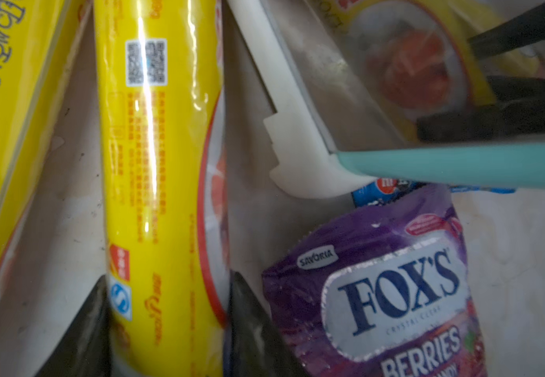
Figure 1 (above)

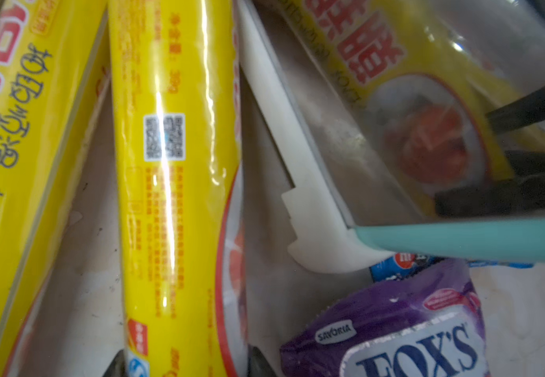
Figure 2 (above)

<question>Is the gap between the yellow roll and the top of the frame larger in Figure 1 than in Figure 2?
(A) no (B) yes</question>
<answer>A</answer>
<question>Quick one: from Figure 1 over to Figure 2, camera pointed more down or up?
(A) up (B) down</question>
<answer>A</answer>
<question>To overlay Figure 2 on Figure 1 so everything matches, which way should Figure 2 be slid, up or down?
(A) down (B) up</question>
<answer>B</answer>
